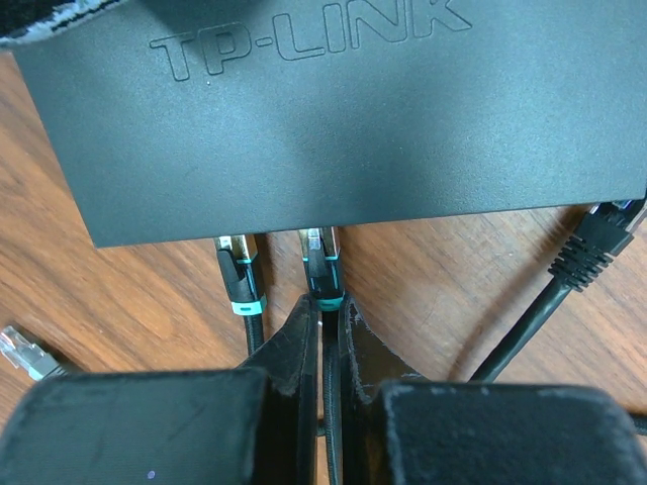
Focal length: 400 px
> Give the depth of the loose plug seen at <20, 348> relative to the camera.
18.1 centimetres
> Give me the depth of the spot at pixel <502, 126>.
9.3 centimetres
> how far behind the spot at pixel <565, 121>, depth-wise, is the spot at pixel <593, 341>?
5.1 centimetres
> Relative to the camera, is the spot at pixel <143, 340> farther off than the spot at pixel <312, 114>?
yep
